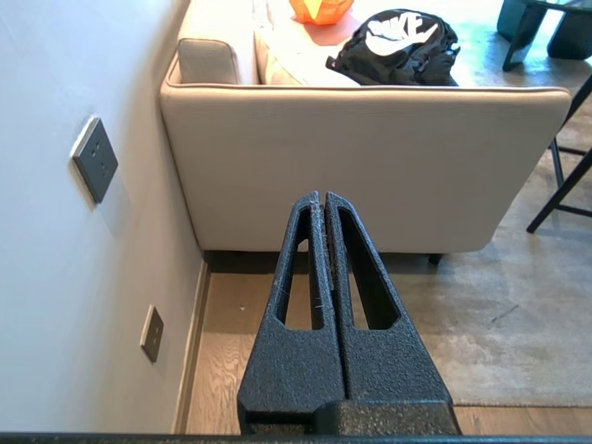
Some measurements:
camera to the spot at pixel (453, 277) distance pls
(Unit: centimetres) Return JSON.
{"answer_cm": 129.8}

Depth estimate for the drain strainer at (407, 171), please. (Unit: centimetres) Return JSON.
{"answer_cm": null}

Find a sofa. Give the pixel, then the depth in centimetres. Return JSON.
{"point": [361, 166], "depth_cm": 92.8}

